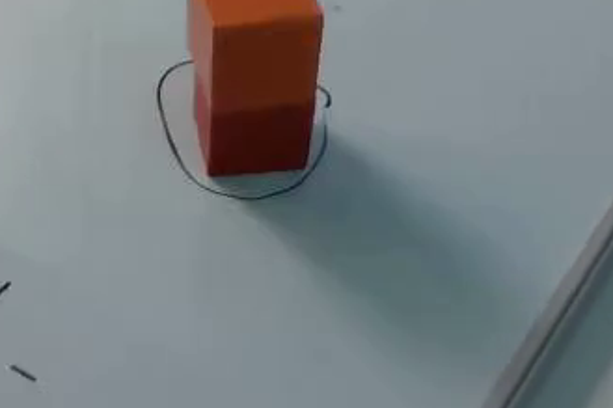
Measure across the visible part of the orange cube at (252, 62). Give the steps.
Physical size ≈ 5.5 cm
Edges: (194, 62), (317, 62)
Size in pixels = 317 − 194 = 123 px
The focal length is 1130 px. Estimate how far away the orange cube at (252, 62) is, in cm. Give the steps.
Depth = focal length × physical size / size in pixels = 1130 × 5.5 / 123 = 50.5 cm
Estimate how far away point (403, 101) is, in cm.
60.1
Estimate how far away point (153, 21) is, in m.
0.643
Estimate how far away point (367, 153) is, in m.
0.573
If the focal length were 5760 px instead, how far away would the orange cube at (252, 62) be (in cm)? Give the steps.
Depth = focal length × physical size / size in pixels = 5760 × 5.5 / 123 = 257.6 cm
